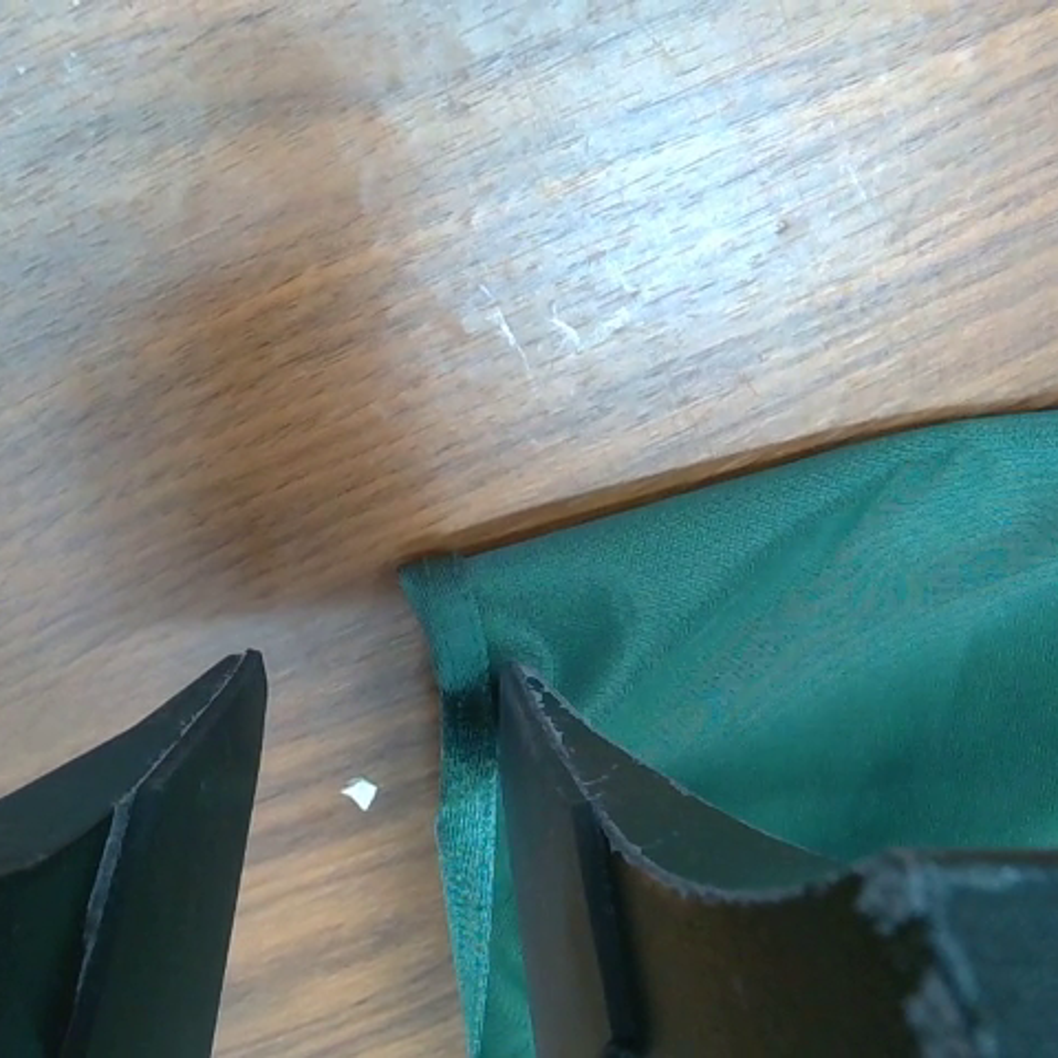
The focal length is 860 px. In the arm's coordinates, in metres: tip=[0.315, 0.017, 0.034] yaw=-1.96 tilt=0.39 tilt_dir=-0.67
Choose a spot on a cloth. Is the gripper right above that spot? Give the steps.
Cloth: pixel (856, 640)
Where the gripper would land: (370, 609)
Offset right in the picture ≈ 0.105 m
Offset up in the picture ≈ -0.014 m
Picture right, in the arm's axes = (cos(yaw), sin(yaw)) = (cos(-1.96), sin(-1.96)) = (-0.379, -0.925)
Picture up, in the arm's axes = (-sin(yaw), cos(yaw)) = (0.925, -0.379)
Move = offset right × picture right + offset up × picture up = 0.105 × (-0.379, -0.925) + (-0.014) × (0.925, -0.379) = (-0.053, -0.092) m
New position = tip + move = (0.315, 0.017) + (-0.053, -0.092) = (0.262, -0.075) m
Length of the move = √((-0.053)² + (-0.092)²) = 0.106 m
Lined up (within 0.02 m)? 0.106 ≥ 0.02, so no
